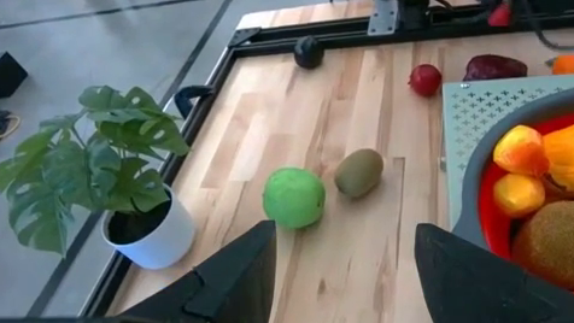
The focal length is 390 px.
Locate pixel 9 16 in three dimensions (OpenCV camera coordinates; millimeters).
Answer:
(-2857, -1495, 4202)

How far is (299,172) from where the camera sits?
0.485m

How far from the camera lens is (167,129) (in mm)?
440

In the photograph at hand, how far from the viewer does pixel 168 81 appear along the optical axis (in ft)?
8.398

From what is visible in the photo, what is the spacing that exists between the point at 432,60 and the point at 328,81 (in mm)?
182

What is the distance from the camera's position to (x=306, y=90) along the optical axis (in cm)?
69.8

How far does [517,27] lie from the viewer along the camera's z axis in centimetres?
64.1

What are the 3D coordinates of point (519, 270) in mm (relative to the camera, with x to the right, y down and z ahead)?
(45, 21, 73)

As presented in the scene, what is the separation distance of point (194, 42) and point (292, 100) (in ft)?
7.649

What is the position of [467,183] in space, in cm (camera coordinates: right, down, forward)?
(11.3, 1.4, 23.7)

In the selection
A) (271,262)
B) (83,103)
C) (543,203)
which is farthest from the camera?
(83,103)

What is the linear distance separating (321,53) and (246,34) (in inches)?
8.19

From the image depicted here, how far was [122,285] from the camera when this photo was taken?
53.2 centimetres

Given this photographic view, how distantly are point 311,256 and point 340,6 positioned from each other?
1.957ft

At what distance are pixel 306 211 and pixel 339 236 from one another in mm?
56

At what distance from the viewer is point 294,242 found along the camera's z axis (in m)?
0.500

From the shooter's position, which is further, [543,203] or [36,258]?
[36,258]

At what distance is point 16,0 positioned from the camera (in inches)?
176.17

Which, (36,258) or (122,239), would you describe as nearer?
(122,239)

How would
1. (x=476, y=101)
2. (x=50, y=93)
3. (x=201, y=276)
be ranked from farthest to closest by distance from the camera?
(x=50, y=93)
(x=476, y=101)
(x=201, y=276)

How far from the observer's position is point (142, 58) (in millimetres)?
2862

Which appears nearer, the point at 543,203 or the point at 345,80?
the point at 543,203

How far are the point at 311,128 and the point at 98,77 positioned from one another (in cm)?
266.2
